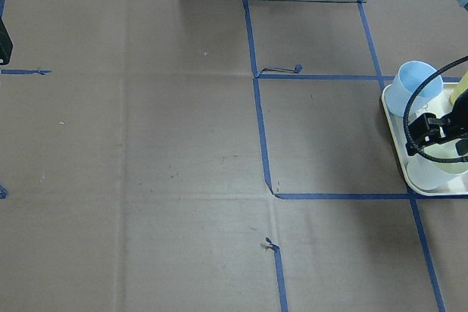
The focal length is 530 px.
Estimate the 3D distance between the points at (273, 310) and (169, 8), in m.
0.59
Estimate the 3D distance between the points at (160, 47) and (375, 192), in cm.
46.0
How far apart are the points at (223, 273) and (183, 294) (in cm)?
6.8
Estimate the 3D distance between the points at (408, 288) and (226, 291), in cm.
27.9
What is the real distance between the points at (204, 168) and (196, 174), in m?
0.02
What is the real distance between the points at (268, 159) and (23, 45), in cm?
49.6
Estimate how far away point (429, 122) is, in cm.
73.9
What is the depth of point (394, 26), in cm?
105.7
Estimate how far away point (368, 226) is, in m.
0.85
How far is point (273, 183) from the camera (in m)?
0.88
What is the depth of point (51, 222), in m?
0.83
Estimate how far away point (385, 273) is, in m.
0.81
